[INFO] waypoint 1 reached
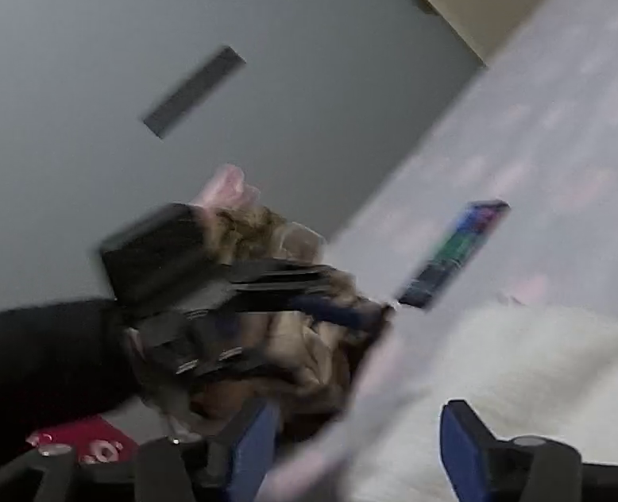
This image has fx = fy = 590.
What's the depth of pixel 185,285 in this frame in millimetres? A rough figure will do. 419 millimeters.
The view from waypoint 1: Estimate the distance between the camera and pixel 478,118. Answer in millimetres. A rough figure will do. 1057 millimeters.
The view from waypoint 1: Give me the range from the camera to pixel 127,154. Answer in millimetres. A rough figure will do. 1874 millimeters.
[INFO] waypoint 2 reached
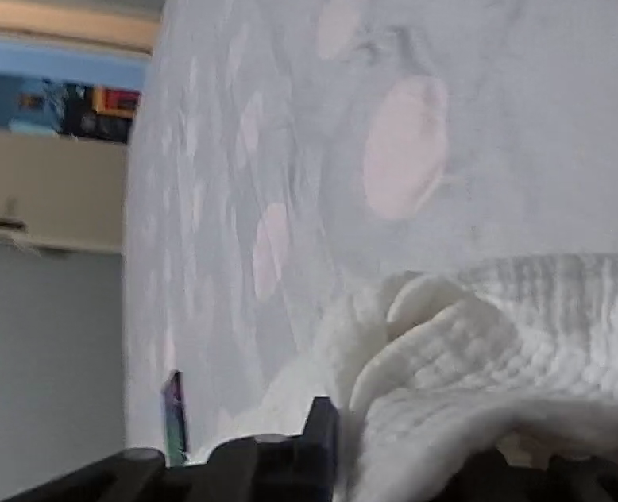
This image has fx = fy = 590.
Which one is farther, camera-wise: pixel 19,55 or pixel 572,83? Pixel 19,55.
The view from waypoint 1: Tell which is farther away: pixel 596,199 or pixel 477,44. Pixel 477,44.
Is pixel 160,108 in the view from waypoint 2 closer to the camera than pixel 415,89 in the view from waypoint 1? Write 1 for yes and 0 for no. 1
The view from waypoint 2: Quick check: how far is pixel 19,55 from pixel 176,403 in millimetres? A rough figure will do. 3492 millimeters.
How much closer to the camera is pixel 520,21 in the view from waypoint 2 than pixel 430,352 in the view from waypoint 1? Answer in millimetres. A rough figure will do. 331 millimeters.
